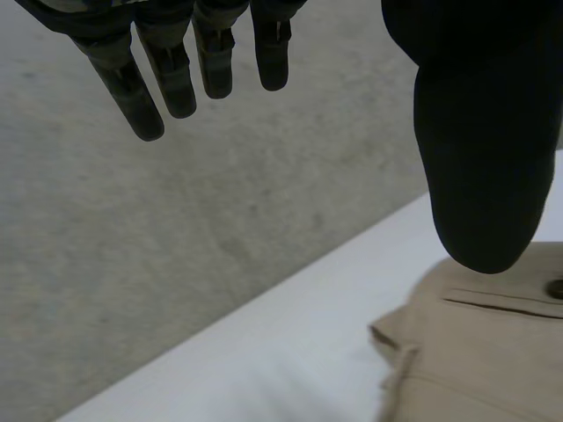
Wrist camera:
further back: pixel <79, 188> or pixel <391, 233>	pixel <391, 233>
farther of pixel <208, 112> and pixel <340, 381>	pixel <208, 112>
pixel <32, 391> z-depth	512 millimeters
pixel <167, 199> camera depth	592 millimeters
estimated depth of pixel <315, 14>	713 millimeters
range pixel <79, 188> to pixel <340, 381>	475 millimeters
